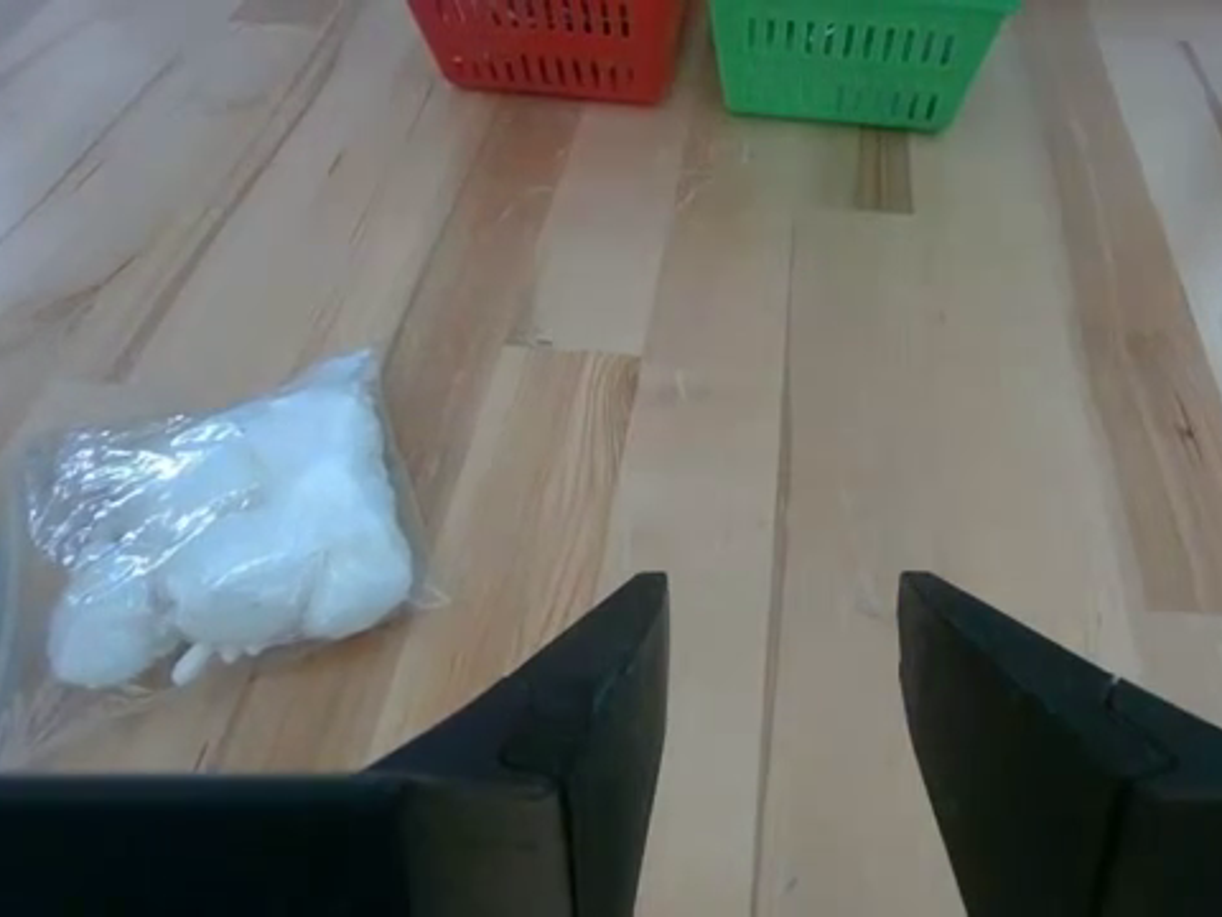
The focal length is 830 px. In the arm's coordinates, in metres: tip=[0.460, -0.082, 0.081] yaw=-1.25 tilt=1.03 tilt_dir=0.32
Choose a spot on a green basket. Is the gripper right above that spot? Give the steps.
Green basket: at (864, 62)
Where the gripper would land: (768, 813)
Offset right in the image ≈ 0.041 m
Offset up in the image ≈ 0.251 m
Image right, in the arm's axes = (cos(yaw), sin(yaw)) = (cos(-1.25), sin(-1.25)) = (0.315, -0.949)
Image up, in the arm's axes = (-sin(yaw), cos(yaw)) = (0.949, 0.315)
Move = offset right × image right + offset up × image up = 0.041 × (0.315, -0.949) + 0.251 × (0.949, 0.315) = (0.251, 0.040) m
New position = tip + move = (0.460, -0.082) + (0.251, 0.040) = (0.711, -0.042) m
Distance to move = √(0.251² + 0.040²) = 0.254 m
Lined up (within 0.02 m)? 0.254 ≥ 0.02, so no
